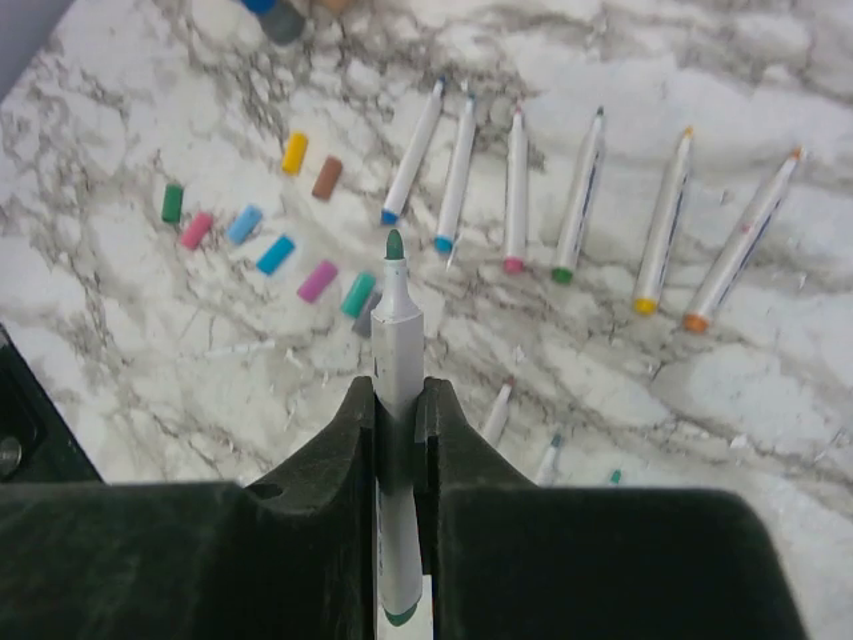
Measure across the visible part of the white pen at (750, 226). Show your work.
True span ≈ 11.7 cm
Edges: (690, 330), (797, 148)
Span in the image = √((797 - 690)² + (330 - 148)²) = 211 px
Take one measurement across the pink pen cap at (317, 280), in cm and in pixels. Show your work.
True span ≈ 3.1 cm
Edges: (302, 299), (331, 264)
Span in the image = √((331 - 302)² + (299 - 264)²) = 45 px
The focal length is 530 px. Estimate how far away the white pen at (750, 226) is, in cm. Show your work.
Distance from the camera = focal length × true span / span in the image = 530 × 11.7 / 211 = 29.4 cm
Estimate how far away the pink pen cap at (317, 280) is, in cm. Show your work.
Distance from the camera = focal length × true span / span in the image = 530 × 3.1 / 45 = 36.5 cm
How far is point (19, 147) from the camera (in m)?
0.530
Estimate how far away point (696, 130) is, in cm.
30.3
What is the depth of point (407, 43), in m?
0.388
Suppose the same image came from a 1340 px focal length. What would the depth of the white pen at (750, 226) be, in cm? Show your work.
Distance from the camera = focal length × true span / span in the image = 1340 × 11.7 / 211 = 74.3 cm
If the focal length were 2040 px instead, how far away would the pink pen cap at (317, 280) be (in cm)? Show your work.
Distance from the camera = focal length × true span / span in the image = 2040 × 3.1 / 45 = 140.5 cm
